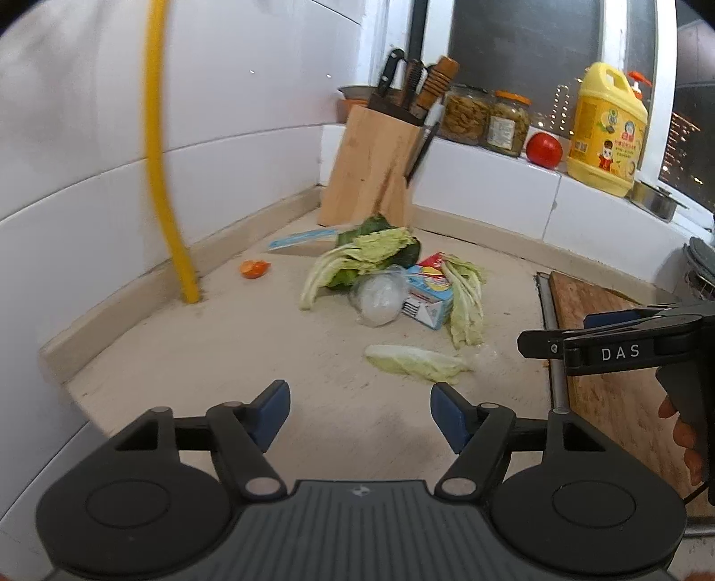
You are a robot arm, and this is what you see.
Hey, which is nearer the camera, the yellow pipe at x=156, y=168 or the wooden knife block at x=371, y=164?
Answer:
The yellow pipe.
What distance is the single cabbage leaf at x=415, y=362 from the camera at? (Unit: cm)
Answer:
29.2 cm.
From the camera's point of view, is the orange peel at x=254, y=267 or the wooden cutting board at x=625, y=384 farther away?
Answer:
The orange peel.
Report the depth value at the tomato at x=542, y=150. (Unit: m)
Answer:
0.467 m.
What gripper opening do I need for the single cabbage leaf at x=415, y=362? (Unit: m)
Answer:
0.026 m.
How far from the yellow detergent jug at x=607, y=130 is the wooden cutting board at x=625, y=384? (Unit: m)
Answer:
0.407 m.
